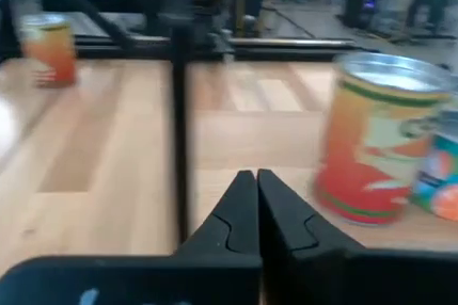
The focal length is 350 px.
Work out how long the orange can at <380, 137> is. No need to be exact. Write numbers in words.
eleven centimetres

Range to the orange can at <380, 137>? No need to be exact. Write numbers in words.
twenty centimetres

